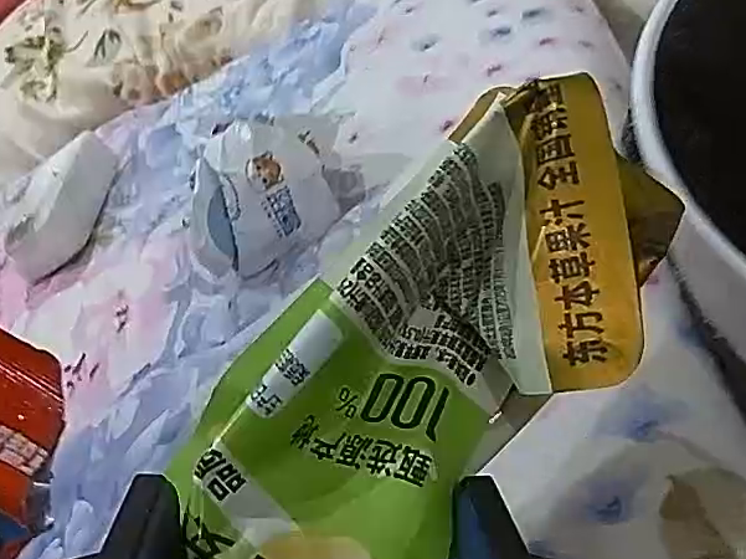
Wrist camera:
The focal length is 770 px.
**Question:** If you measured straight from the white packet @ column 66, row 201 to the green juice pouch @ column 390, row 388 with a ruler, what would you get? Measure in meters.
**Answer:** Around 0.308 metres.

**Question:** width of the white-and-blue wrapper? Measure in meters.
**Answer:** Approximately 0.052 metres.

